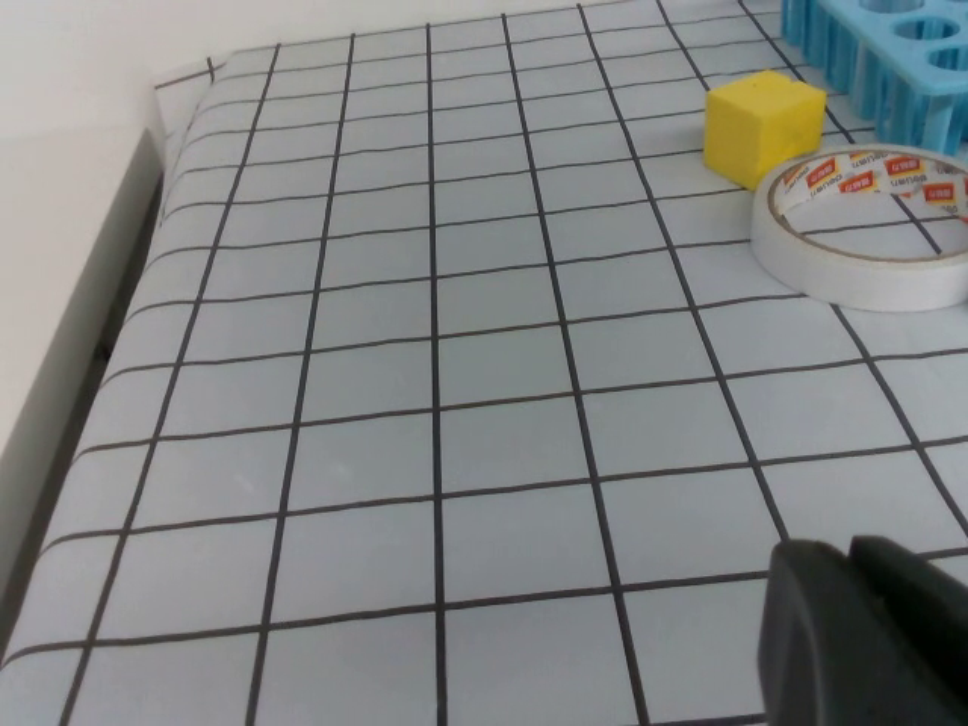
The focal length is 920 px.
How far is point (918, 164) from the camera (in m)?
0.402
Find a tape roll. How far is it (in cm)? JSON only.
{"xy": [835, 276], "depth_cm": 35.1}
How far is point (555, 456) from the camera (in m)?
0.310
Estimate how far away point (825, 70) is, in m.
0.507
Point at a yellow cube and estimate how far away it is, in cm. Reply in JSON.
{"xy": [764, 120], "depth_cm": 40.2}
